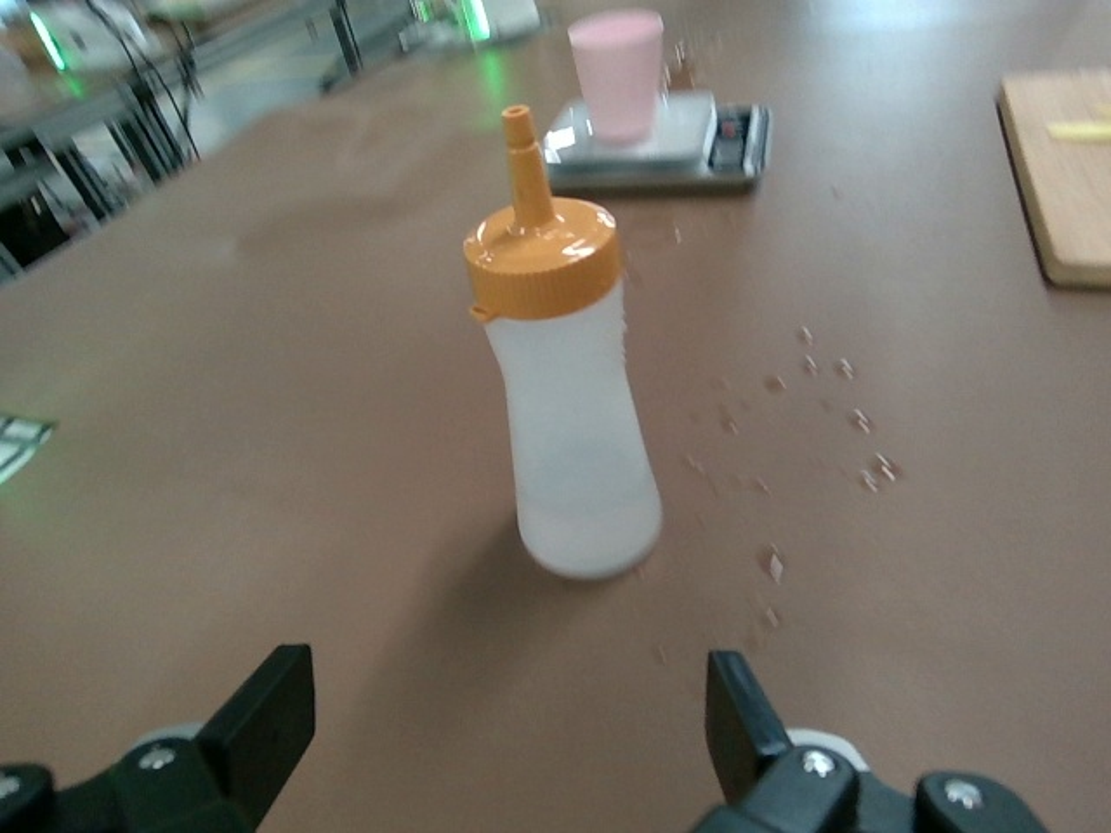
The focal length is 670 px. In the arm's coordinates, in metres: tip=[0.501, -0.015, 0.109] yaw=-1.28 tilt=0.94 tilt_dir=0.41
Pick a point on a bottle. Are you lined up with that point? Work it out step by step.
Bottle: at (545, 268)
Going straight down, the gripper lands at: (582, 810)
Offset right in the picture ≈ 0.015 m, after correcting for the viewing angle (in raw pixels, the point is left of the landing spot)
Offset up in the picture ≈ 0.109 m
Picture right, in the arm's axes = (cos(yaw), sin(yaw)) = (cos(-1.28), sin(-1.28)) = (0.287, -0.958)
Picture up, in the arm's axes = (-sin(yaw), cos(yaw)) = (0.958, 0.287)
Move = offset right × picture right + offset up × picture up = 0.015 × (0.287, -0.958) + 0.109 × (0.958, 0.287) = (0.109, 0.017) m
Target = tip + move = (0.501, -0.015) + (0.109, 0.017) = (0.610, 0.002) m
Length of the move = √(0.109² + 0.017²) = 0.110 m
Lined up (within 0.02 m)? 0.110 ≥ 0.02, so no
